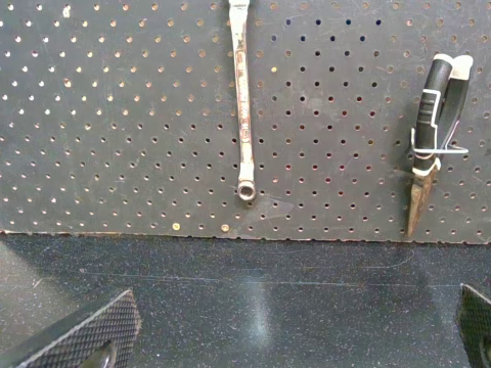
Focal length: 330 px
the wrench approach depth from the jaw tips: 23.3 centimeters
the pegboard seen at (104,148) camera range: 33.1 centimeters
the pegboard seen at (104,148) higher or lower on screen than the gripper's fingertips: higher
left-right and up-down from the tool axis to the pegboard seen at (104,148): 20.1 centimeters to the left, 4.1 centimeters down
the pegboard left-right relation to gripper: left
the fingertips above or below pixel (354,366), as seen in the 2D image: above
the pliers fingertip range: 25.1 centimeters
